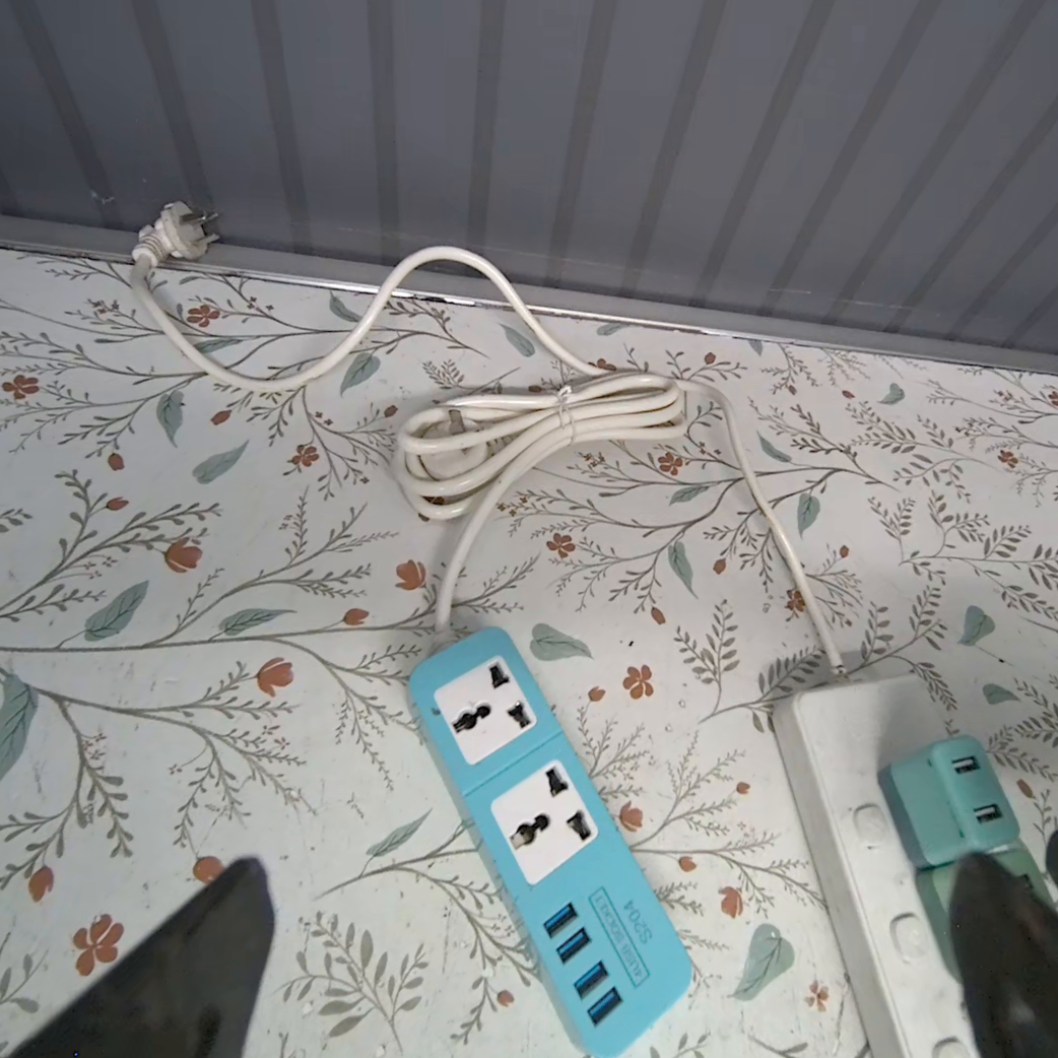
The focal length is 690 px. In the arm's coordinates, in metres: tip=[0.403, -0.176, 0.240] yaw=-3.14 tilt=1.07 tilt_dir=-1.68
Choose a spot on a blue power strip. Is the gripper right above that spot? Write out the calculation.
Blue power strip: at (550, 845)
Where the gripper would land: (483, 968)
Gap right in the image ≈ 0.021 m
Gap up in the image ≈ 0.038 m
Image right, in the arm's axes = (cos(yaw), sin(yaw)) = (cos(-3.14), sin(-3.14)) = (-1.000, -0.002)
Image up, in the arm's axes = (-sin(yaw), cos(yaw)) = (0.002, -1.000)
Move = gap right × image right + gap up × image up = 0.021 × (-1.000, -0.002) + 0.038 × (0.002, -1.000) = (-0.021, -0.038) m
New position = tip + move = (0.403, -0.176) + (-0.021, -0.038) = (0.382, -0.214) m
Distance to move = √((-0.021)² + (-0.038)²) = 0.043 m
Lined up (within 0.02 m)? 0.043 ≥ 0.02, so no
